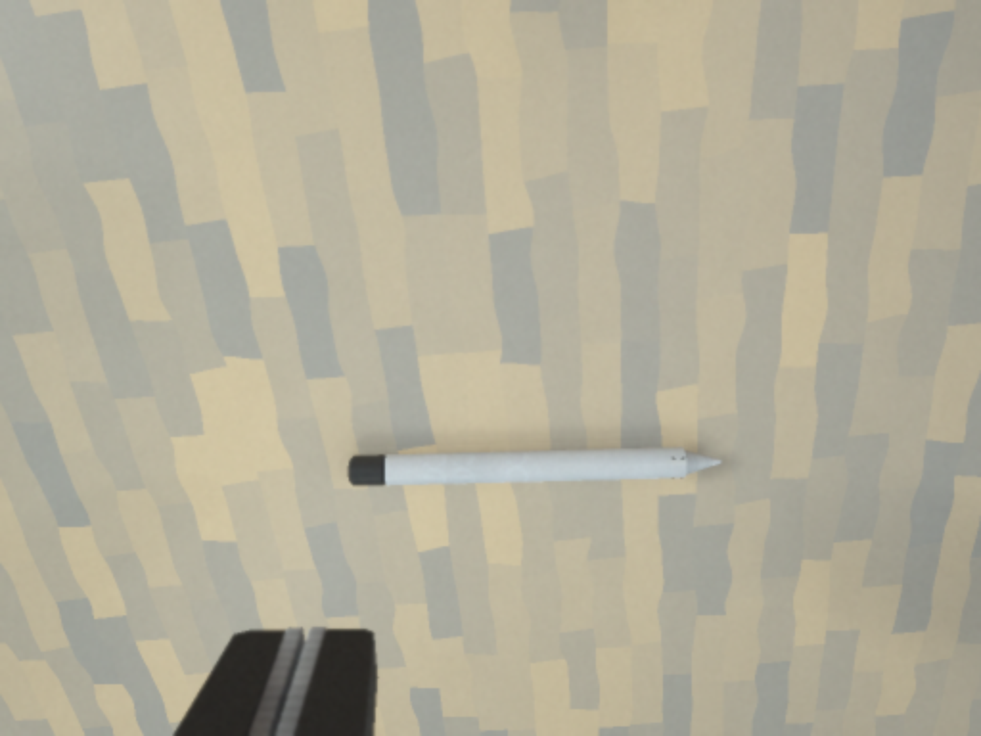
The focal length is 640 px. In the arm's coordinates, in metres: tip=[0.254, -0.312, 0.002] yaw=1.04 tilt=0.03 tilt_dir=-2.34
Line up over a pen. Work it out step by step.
Pen: pixel (525, 466)
Where the gripper would land: (395, 396)
Gap right in the image ≈ 0.035 m
Gap up in the image ≈ -0.016 m
Image right, in the arm's axes = (cos(yaw), sin(yaw)) = (cos(1.04), sin(1.04)) = (0.506, 0.862)
Image up, in the arm's axes = (-sin(yaw), cos(yaw)) = (-0.862, 0.506)
Move = gap right * image right + gap up * image up = 0.035 * (0.506, 0.862) + (-0.016) * (-0.862, 0.506) = (0.032, 0.022) m
New position = tip + move = (0.254, -0.312) + (0.032, 0.022) = (0.286, -0.290) m
Length of the move = sqrt(0.032^2 + 0.022^2) = 0.039 m
Lined up to begin with (within 0.02 m)? 0.039 >= 0.02, so no
